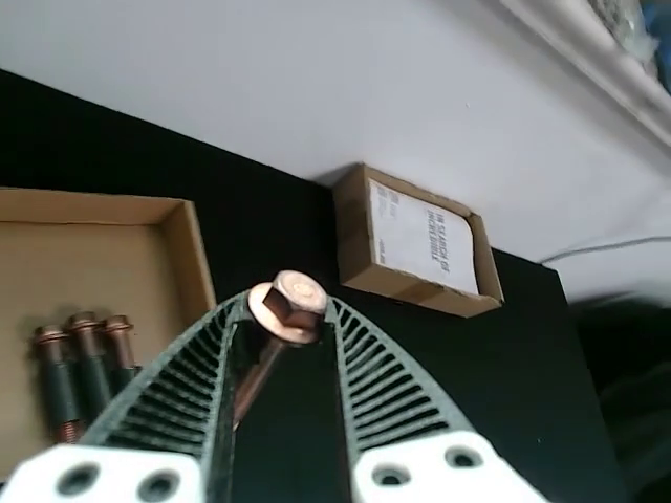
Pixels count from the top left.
Operator: how far the copper bolt located at (283, 304) from the spot at (90, 370)
In inches, please.
Robot: 7.8 in.
Operator: What's the camera's distance to the spot at (152, 275) (inches)?
Robot: 12.6 in.
Operator: Which is further off, the spot at (539, 358) or the copper bolt located at (283, 304)?
Robot: The spot at (539, 358).
Operator: In this picture, how far from the camera is the spot at (276, 402) (inches)?
Robot: 13.4 in.
Operator: Camera distance of the spot at (90, 370) (inches)?
Robot: 10.6 in.
Operator: Report the point-to-point distance between the spot at (276, 402) and the spot at (418, 391). In inches, please.
Robot: 10.6 in.
Operator: How far away from the viewer does the spot at (418, 391) sit (inches)?
Robot: 3.6 in.
Operator: Looking at this photo, what's the depth of the spot at (437, 39) (inches)?
Robot: 12.9 in.
